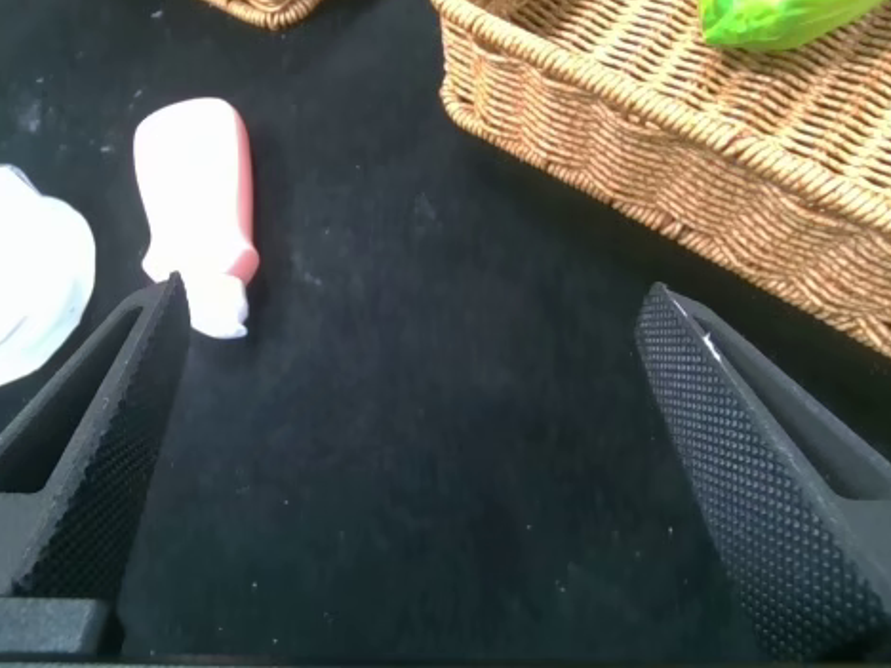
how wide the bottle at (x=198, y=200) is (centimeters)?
4.8 centimeters
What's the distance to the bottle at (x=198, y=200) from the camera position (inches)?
It's about 10.8 inches away.
